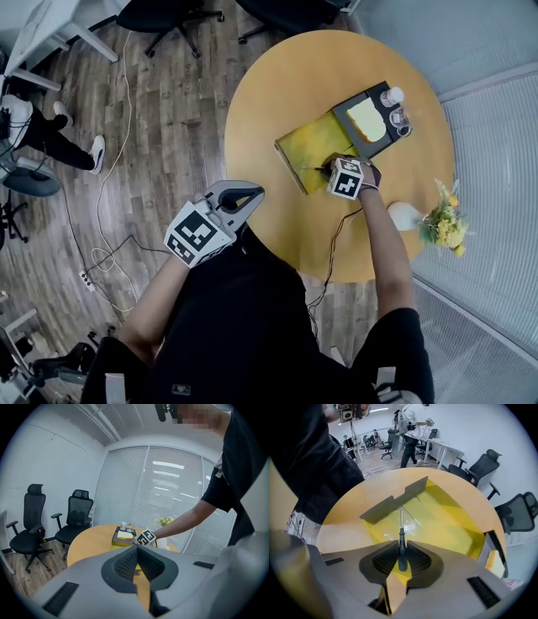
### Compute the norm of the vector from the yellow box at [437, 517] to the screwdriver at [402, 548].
roughly 12.4 centimeters

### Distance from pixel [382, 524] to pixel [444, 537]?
roughly 16.3 centimeters

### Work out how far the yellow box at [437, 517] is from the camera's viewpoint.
roughly 16.2 centimeters

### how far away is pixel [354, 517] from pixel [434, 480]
roughly 32.2 centimeters

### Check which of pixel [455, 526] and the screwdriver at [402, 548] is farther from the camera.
pixel [455, 526]

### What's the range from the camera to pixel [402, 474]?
roughly 25.2 centimeters

